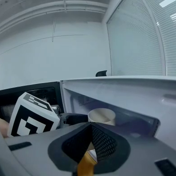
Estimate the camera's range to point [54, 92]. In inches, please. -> 10.4 inches
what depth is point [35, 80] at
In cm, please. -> 152.1 centimetres
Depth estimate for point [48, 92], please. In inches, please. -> 9.9 inches
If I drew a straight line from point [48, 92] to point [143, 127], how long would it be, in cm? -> 43.1 centimetres
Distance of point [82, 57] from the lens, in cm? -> 166.7 centimetres
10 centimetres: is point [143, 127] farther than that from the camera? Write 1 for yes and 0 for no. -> 1
